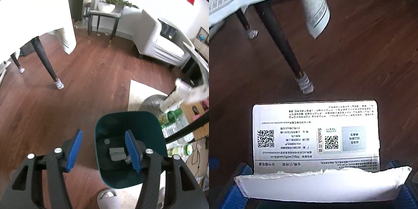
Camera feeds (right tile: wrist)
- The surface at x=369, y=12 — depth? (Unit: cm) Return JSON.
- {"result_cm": 116.1}
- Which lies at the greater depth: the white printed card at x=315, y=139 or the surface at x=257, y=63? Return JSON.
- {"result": "surface at x=257, y=63"}
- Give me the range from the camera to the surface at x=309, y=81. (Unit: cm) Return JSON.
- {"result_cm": 83.5}
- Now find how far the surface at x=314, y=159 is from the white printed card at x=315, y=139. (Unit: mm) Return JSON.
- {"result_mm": 11}
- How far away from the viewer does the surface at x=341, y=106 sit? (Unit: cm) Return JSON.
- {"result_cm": 11.9}
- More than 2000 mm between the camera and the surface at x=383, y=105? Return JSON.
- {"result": false}
